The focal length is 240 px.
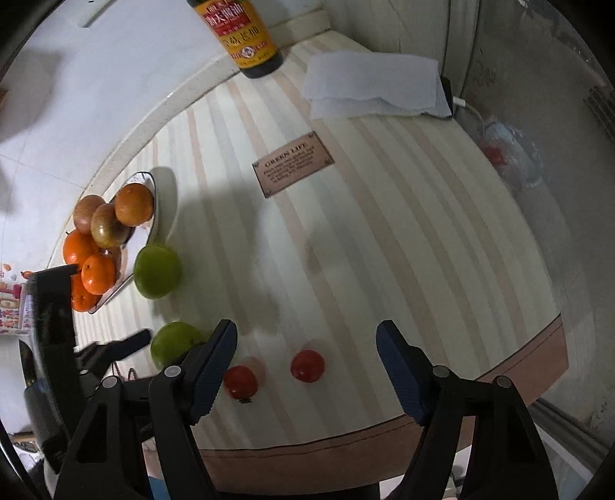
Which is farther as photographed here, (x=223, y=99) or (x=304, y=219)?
(x=223, y=99)

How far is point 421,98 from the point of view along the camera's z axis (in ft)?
0.59

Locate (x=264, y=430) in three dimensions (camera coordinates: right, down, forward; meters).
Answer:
(-0.041, 0.172, 0.195)

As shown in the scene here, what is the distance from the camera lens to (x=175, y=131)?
0.978 ft

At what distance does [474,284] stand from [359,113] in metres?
0.20

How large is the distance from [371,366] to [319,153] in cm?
20.2

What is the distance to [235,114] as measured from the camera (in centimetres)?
26.2

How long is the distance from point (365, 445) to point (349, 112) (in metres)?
0.33

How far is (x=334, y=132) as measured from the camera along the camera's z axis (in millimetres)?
217

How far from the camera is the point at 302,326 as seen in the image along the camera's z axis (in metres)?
0.20

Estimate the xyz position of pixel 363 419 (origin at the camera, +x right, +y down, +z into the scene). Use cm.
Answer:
(5.1, 14.0, 17.3)

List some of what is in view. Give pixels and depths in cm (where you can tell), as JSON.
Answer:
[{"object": "folded white cloth", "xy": [375, 85], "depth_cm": 19.2}, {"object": "striped wooden table", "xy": [384, 230], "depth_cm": 19.1}, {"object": "dark sauce bottle", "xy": [246, 35]}, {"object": "floral plate", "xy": [145, 232]}]

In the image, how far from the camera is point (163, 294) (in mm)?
217

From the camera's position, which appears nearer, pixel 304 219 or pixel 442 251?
pixel 442 251

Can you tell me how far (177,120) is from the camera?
303mm

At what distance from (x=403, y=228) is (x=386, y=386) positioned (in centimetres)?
13.4

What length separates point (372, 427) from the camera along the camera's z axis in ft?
0.55

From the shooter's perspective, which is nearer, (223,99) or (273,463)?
(273,463)
